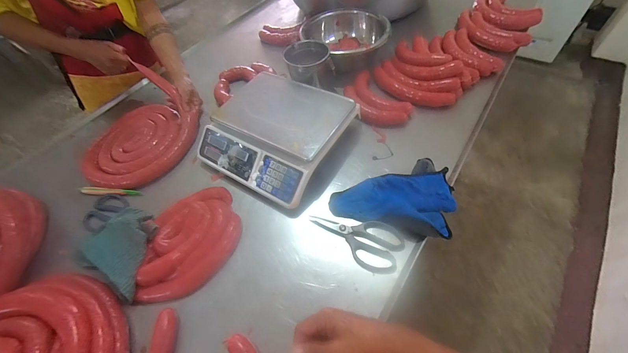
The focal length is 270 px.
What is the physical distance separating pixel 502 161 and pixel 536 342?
0.99 meters

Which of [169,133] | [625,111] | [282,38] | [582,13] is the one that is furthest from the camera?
[582,13]

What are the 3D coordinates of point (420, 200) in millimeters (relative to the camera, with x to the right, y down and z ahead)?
(227, 52, 572)

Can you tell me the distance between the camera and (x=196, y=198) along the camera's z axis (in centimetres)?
65.0

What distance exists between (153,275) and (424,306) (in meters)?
1.07

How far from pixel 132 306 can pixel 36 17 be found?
85.1cm

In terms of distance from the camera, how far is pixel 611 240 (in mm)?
1133

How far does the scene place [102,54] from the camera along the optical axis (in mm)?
774

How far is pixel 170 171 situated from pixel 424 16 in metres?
1.11

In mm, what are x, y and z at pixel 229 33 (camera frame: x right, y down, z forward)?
(-341, -579, 1090)

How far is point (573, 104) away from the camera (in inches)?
70.48

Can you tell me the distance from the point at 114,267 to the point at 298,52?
2.335 feet

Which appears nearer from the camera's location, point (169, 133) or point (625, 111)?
point (169, 133)

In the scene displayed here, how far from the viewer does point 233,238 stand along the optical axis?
607mm

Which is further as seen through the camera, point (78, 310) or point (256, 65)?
point (256, 65)

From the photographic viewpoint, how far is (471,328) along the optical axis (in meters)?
1.13

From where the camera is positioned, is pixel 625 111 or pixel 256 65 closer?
pixel 256 65

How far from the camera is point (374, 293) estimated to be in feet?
1.70

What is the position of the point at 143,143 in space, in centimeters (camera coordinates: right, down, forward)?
(-48.5, -9.5, 76.8)

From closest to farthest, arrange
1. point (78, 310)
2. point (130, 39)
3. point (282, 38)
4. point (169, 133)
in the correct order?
point (78, 310) → point (169, 133) → point (130, 39) → point (282, 38)

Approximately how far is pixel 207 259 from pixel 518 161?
6.126 ft

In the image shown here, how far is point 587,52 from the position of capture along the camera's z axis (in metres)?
1.74

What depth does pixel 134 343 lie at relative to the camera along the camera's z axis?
50.6 centimetres
